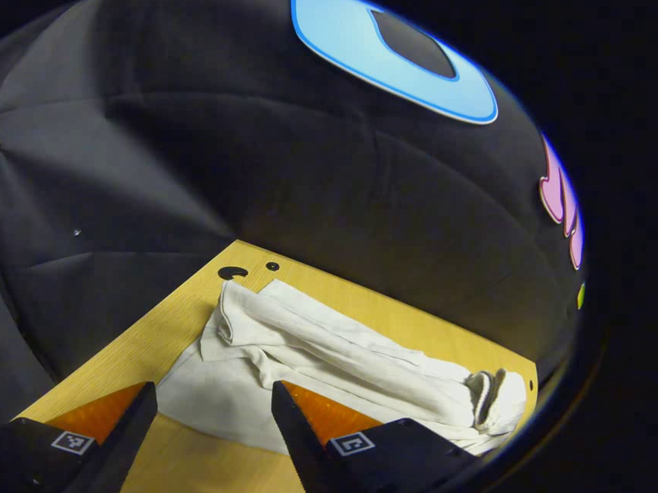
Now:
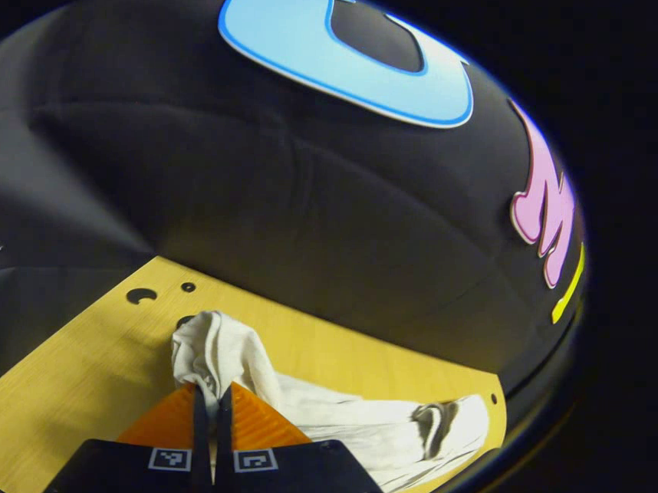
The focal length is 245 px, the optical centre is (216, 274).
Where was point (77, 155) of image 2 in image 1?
[160, 156]
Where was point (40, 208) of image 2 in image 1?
[129, 196]
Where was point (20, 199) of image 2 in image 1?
[111, 189]
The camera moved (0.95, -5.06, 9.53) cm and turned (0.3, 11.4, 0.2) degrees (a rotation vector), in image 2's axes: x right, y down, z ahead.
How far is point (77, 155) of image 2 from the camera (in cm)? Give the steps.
In image 1: (160, 156)
Lens distortion: too large to triangulate
Depth by eye ≈ 22.7 cm
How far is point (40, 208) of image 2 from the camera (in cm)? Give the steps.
In image 1: (129, 196)
Lens distortion: too large to triangulate
Depth by eye ≈ 24.9 cm
